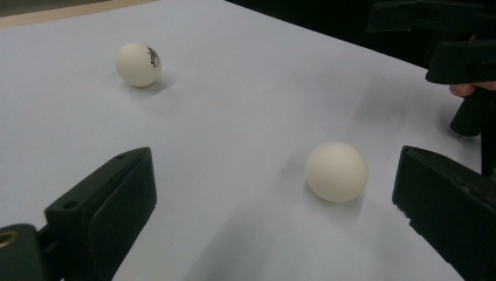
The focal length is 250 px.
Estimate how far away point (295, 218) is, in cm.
16.3
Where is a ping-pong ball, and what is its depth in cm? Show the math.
Location: (336, 168)
Endpoints: (305, 172), (367, 172)
Apparent span = 367 - 305 = 62 px
Actual span ~ 3.8 cm
Depth = focal length * actual span / apparent span = 250 * 3.8 / 62 = 15.3 cm
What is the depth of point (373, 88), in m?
0.31
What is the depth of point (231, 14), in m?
0.43
